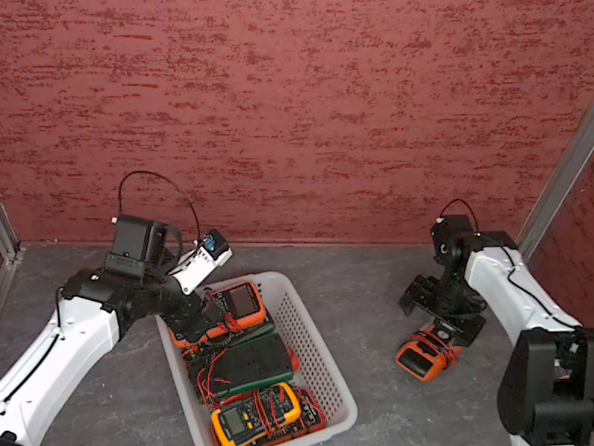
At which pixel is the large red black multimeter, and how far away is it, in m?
(293, 411), 0.877 m
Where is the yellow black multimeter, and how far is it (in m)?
(242, 419), 0.879 m
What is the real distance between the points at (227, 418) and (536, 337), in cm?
48.2
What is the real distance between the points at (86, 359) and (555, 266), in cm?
100.2
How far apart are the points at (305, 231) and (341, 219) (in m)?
0.09
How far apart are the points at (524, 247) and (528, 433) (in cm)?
77.0
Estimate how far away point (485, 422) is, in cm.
96.7
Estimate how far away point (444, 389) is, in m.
1.01
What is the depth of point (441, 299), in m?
0.87
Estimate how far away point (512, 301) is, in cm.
65.3
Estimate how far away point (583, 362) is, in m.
0.61
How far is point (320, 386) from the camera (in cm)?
94.4
